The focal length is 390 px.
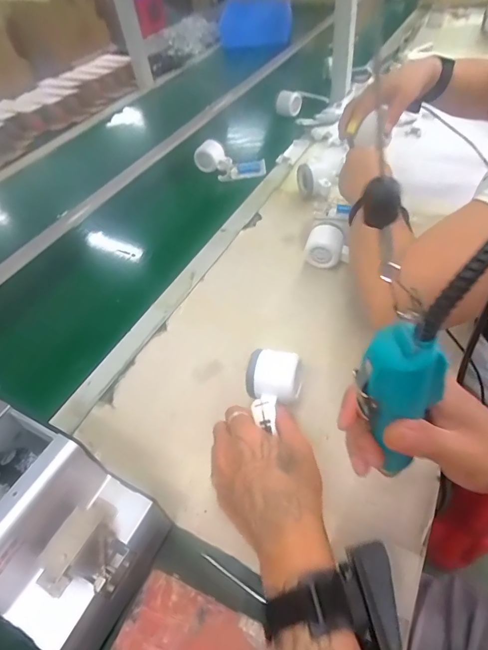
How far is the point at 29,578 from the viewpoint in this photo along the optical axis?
12.15 inches

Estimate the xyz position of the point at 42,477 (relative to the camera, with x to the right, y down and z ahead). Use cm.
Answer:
(-15.6, 11.8, 30.0)

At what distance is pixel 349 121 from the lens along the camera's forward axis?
0.588m

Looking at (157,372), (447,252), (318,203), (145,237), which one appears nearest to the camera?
(447,252)

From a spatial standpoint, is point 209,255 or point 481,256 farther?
point 209,255

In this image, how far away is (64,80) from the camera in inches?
51.16

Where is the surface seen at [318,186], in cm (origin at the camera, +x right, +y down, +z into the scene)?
(13.9, -25.9, 72.7)

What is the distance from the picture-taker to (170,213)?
1.423 m

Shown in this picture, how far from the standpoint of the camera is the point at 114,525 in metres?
0.332

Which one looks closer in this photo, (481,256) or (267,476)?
(481,256)

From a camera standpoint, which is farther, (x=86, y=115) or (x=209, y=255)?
(x=86, y=115)

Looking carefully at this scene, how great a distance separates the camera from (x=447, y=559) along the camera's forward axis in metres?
0.934

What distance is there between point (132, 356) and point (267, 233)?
33.3cm

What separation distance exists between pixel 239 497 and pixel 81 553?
13.2 centimetres

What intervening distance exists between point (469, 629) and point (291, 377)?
0.358 meters

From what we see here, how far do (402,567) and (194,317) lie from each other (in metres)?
0.400

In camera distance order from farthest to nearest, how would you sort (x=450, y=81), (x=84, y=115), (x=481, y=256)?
(x=84, y=115) > (x=450, y=81) > (x=481, y=256)

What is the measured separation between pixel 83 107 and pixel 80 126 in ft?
0.203

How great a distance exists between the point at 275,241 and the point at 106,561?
0.541 metres

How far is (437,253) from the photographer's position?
36.4 cm

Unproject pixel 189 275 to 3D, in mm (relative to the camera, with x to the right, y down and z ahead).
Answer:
(-90, -83, 650)

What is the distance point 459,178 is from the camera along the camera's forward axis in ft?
2.646

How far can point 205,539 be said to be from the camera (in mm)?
388
